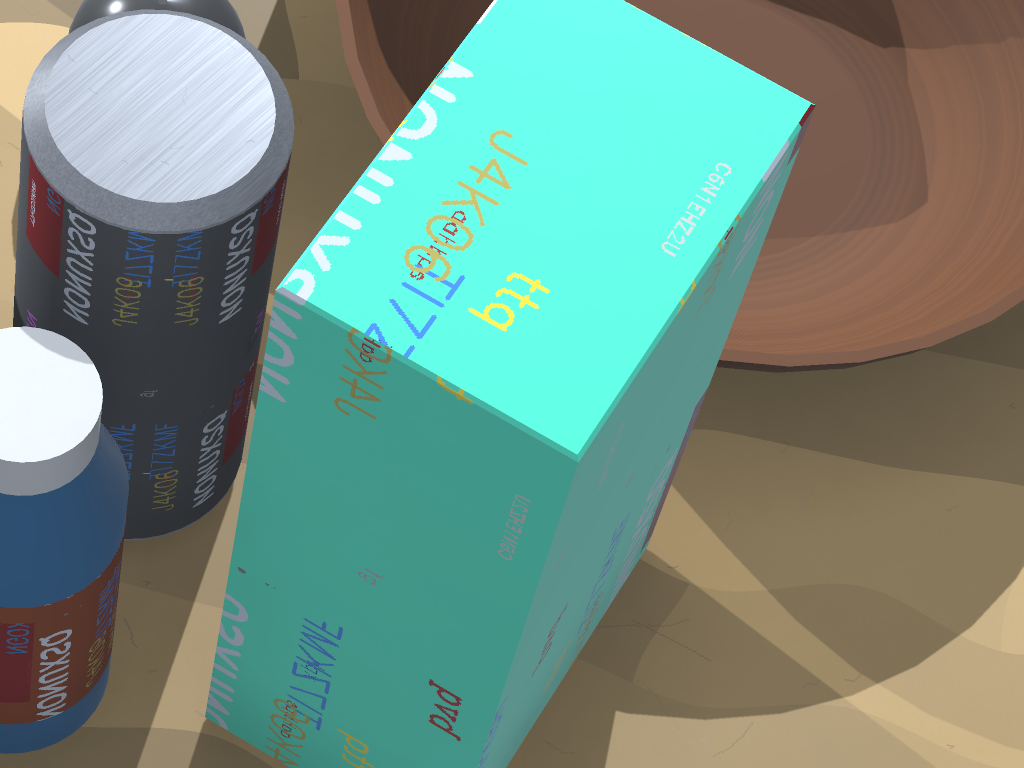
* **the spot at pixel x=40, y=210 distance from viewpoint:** 67.6 cm
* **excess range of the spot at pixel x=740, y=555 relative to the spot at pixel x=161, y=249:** 12.7 cm
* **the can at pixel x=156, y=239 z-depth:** 66.5 cm
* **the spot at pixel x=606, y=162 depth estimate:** 62.9 cm
